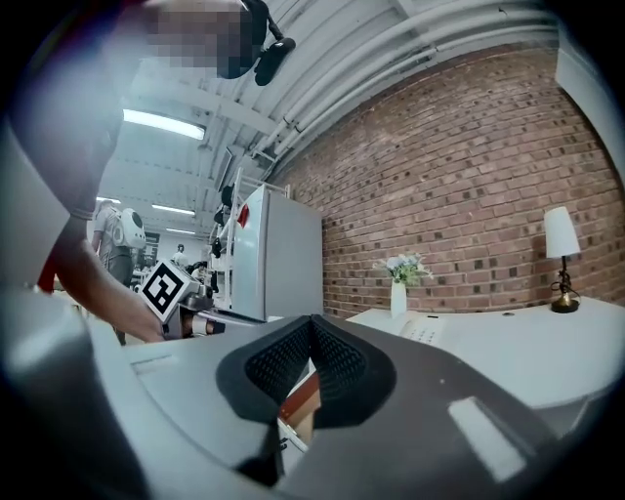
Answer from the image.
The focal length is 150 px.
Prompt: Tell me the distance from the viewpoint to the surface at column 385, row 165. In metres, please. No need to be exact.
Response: 0.9 meters.

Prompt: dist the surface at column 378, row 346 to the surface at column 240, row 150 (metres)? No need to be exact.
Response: 2.6 meters.

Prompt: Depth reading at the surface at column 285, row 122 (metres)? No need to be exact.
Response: 1.3 meters.

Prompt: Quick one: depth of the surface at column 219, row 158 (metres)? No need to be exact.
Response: 2.2 meters.

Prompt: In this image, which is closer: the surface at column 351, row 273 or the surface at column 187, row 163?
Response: The surface at column 351, row 273.

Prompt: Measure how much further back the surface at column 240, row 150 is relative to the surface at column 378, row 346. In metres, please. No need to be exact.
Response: 1.8 meters.

